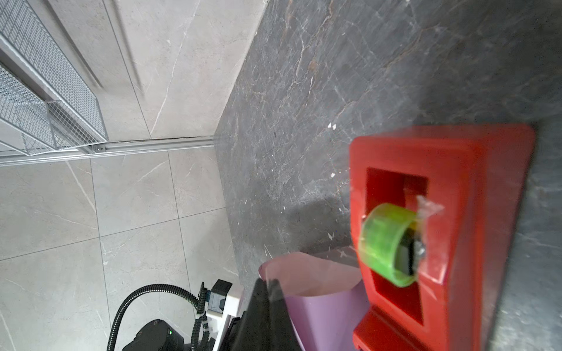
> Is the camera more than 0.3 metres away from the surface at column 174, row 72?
Yep.
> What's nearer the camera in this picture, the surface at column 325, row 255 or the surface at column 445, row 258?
surface at column 445, row 258
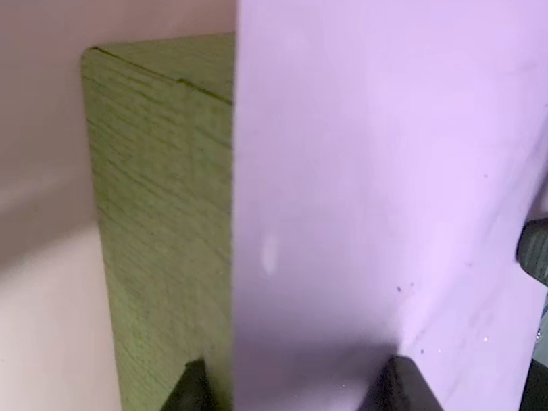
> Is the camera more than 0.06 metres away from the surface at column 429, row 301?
Yep.
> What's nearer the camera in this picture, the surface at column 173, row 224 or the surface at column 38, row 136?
surface at column 173, row 224
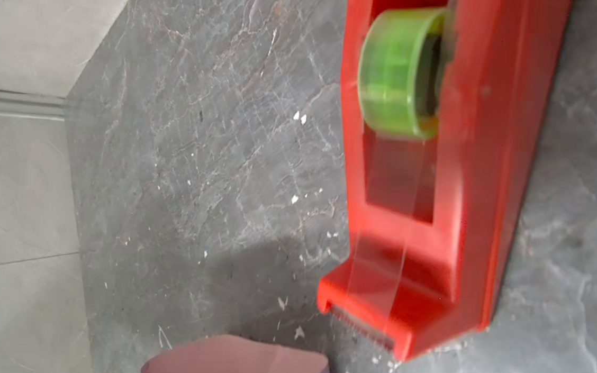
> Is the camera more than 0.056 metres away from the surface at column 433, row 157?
Yep.
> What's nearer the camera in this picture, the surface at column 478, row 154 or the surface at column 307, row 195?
surface at column 478, row 154
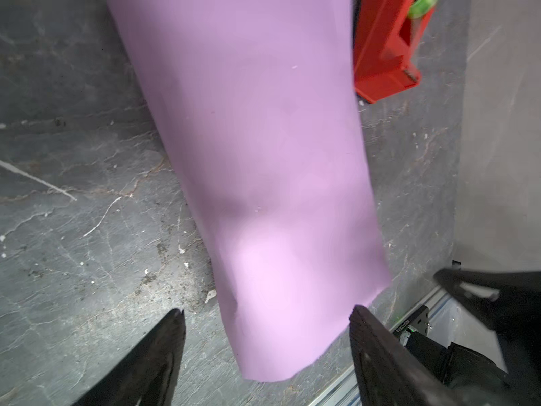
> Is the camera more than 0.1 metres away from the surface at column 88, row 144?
Yep.
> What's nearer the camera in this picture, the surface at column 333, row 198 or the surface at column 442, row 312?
surface at column 333, row 198
